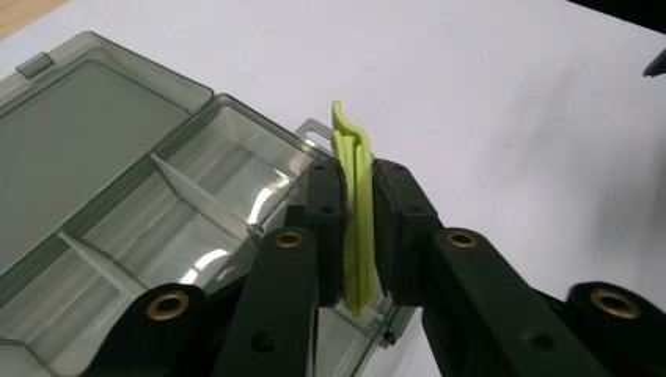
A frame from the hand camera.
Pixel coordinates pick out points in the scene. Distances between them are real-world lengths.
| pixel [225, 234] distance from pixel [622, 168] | 253 mm |
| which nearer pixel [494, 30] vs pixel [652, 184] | pixel [652, 184] |
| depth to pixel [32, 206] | 181 mm |
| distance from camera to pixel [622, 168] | 221 mm |
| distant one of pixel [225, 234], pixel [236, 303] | pixel [225, 234] |
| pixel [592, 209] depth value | 205 mm |
